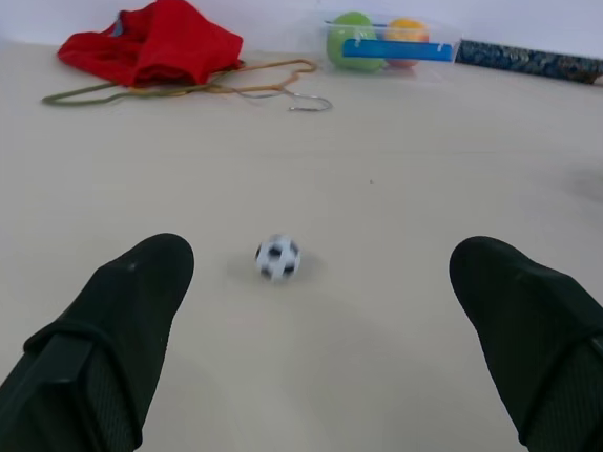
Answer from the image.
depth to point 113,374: 2.5 in
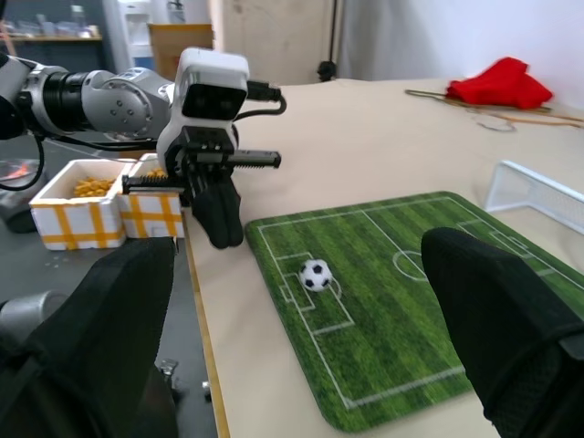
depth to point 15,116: 13.1 in
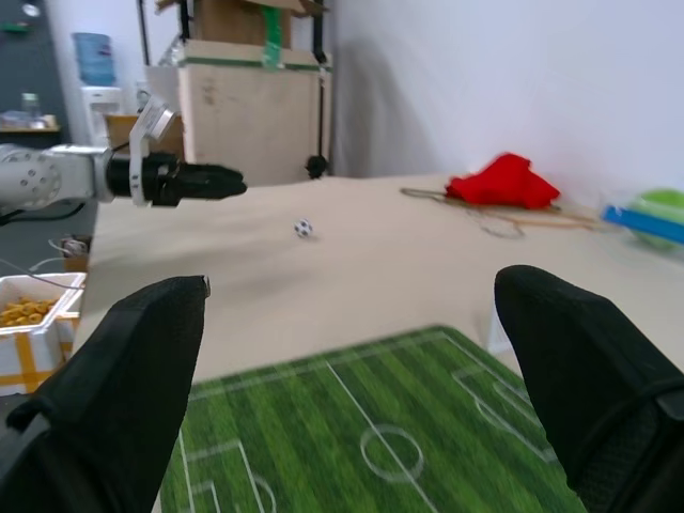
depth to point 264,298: 15.2 in
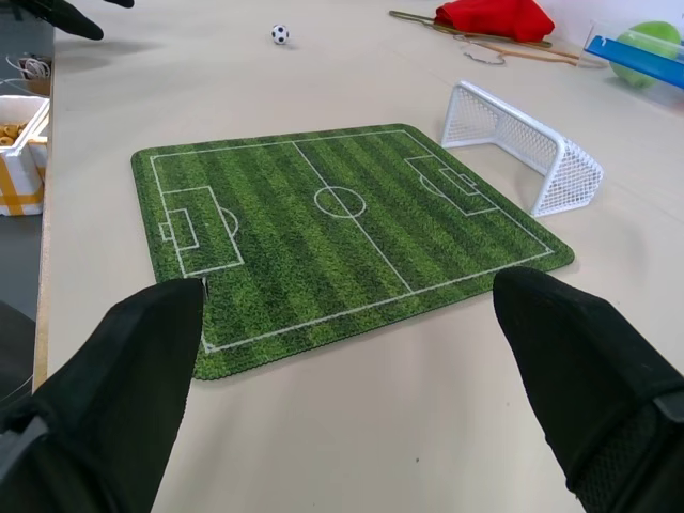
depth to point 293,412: 6.2 in
